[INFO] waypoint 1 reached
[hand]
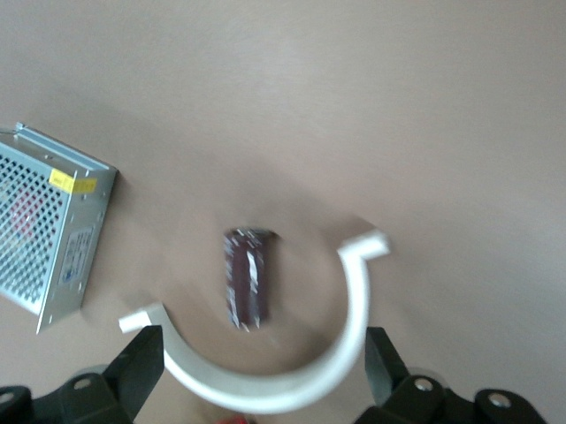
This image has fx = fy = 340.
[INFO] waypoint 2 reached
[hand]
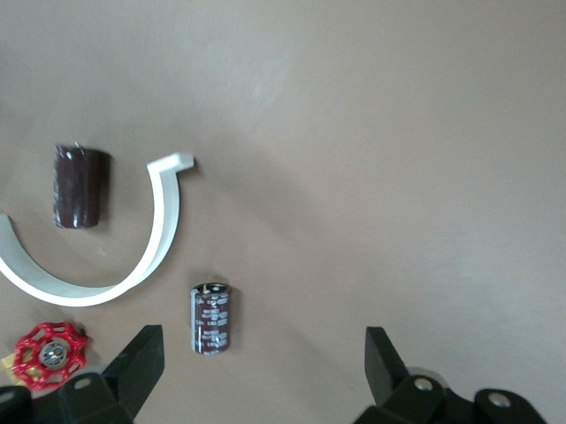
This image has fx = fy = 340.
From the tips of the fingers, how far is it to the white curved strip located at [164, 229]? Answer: Approximately 13.1 centimeters
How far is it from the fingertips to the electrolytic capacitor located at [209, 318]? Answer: Approximately 9.8 centimeters
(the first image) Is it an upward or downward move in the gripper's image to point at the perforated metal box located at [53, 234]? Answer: Up
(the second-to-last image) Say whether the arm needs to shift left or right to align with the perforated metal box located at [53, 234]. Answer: Left
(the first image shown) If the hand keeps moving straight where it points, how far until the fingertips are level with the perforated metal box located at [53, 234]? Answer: Approximately 7.3 centimeters
